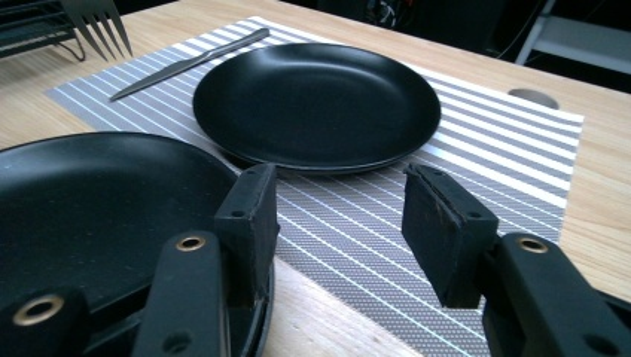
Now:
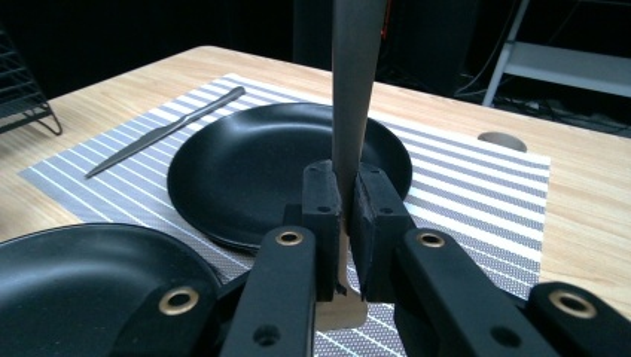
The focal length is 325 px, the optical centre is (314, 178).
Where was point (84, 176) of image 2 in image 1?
[108, 99]
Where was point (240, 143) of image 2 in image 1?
[265, 78]
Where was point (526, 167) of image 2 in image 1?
[557, 123]
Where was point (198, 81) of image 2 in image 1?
[222, 21]
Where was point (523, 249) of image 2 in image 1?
[548, 195]
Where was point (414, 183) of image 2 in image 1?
[440, 129]
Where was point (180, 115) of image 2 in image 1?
[203, 50]
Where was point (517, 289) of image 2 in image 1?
[539, 229]
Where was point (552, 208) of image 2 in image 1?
[582, 162]
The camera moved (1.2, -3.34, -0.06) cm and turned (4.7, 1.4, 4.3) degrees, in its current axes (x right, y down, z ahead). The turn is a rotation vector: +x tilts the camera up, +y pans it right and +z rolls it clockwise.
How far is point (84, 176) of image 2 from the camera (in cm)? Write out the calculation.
In image 1: (108, 99)
Lens distortion: small
Corrected for the turn = (108, 99) rotated by (-4.7, -1.4, -4.3) degrees = (95, 142)
Parallax in y = 142 - 176 = -34 px
Pixels from centre = 142 - 178 = -36 px
Depth = (focal length · move down - pixels from centre · move ahead) / parallax = (325 · (-3.34) - (-36) · (-0.06)) / (-34) = (-1085.5 - 2.16) / (-34) = -1087.66 / (-34) = 32.0 cm
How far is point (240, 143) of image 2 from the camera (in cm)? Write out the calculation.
In image 1: (265, 78)
Lens distortion: small
Corrected for the turn = (265, 78) rotated by (-4.7, -1.4, -4.3) degrees = (252, 110)
Parallax in y = 110 - 143 = -33 px
Pixels from centre = 110 - 178 = -68 px
Depth = (focal length · move down - pixels from centre · move ahead) / parallax = (325 · (-3.34) - (-68) · (-0.06)) / (-33) = (-1085.5 - 4.08) / (-33) = -1089.58 / (-33) = 33.0 cm
